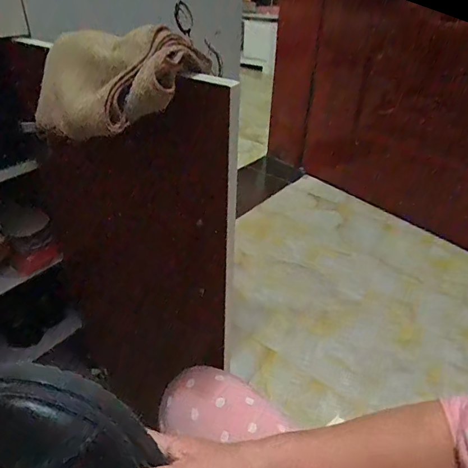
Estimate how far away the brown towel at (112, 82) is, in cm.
35.5
